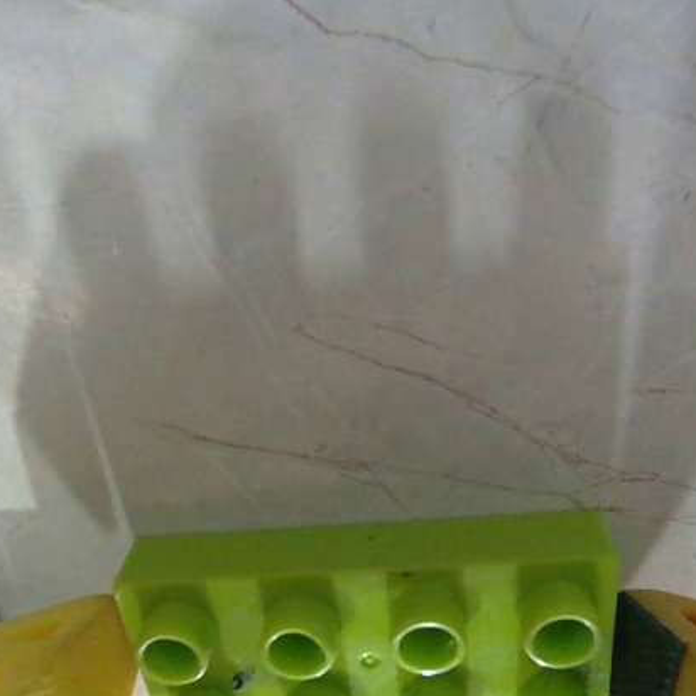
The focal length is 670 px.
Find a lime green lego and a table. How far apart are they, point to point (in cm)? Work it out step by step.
Lime green lego: pixel (365, 649), depth ≈ 8.6 cm
Table: pixel (386, 225), depth ≈ 7.2 cm
Gap in the image plane ≈ 5.2 cm
Depth gap = 8.6 − 7.2 = 1.4 cm
Total distance = √(gap in the image plane² + depth gap²) = √(5.2² + 1.4²) = 5.4 cm
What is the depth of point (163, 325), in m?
0.078
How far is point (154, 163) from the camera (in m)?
0.070
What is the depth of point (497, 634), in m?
0.084
